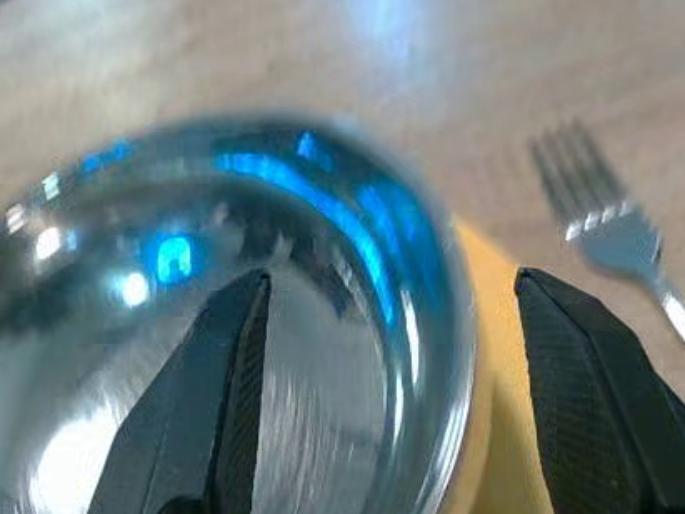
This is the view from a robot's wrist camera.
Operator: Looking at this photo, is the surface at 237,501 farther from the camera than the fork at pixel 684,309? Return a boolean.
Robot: False
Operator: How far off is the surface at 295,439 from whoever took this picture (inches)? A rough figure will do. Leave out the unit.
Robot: 7
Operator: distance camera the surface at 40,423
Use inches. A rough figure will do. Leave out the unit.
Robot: 8
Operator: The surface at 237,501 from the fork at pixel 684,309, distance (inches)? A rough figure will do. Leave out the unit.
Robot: 6
